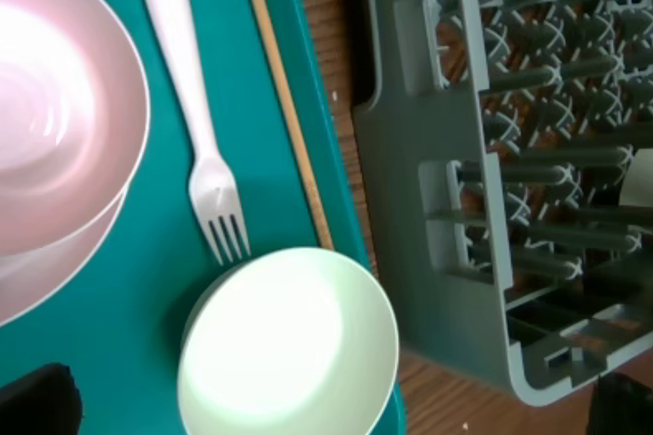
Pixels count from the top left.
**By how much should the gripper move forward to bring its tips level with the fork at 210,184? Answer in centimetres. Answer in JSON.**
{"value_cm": 18.7}

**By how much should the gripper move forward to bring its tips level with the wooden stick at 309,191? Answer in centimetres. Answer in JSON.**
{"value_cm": 21.3}

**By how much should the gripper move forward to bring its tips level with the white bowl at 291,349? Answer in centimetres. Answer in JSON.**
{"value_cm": 17.2}

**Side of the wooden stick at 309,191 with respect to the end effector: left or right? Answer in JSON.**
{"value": "left"}

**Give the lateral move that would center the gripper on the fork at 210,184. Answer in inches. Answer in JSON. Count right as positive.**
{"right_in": -2.6}

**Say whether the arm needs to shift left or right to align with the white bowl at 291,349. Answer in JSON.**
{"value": "left"}

